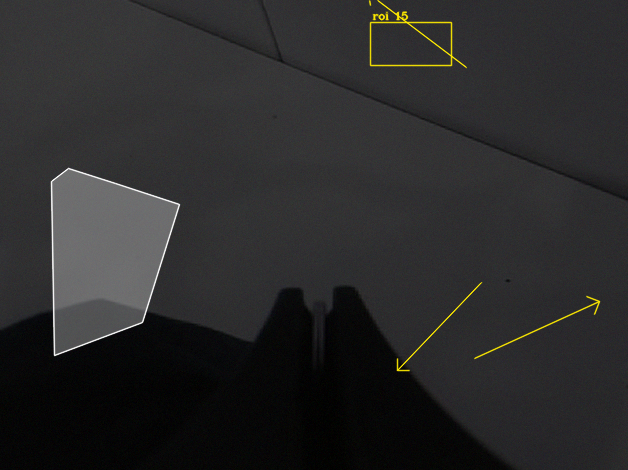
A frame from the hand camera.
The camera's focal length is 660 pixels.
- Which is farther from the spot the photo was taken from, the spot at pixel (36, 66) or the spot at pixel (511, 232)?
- The spot at pixel (36, 66)
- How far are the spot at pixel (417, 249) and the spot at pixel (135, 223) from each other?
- 0.154 m
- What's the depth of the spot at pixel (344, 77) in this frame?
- 0.372 m
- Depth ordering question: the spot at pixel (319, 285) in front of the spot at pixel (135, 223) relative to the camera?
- Yes
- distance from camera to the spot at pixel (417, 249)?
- 0.309 m
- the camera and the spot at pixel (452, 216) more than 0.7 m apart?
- No
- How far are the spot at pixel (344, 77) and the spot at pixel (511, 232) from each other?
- 0.135 m
